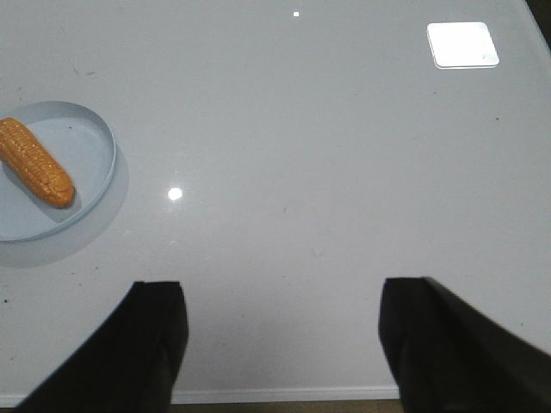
| larger camera distance the spot at pixel x=305, y=44 or the spot at pixel x=238, y=319 | the spot at pixel x=305, y=44 |
| the spot at pixel x=300, y=107 distance from the spot at pixel x=238, y=319 | 0.269 m |
| farther one between the spot at pixel x=393, y=227 and the spot at pixel x=300, y=107 | the spot at pixel x=300, y=107 |
| range to the spot at pixel x=119, y=147 | 0.507 m |
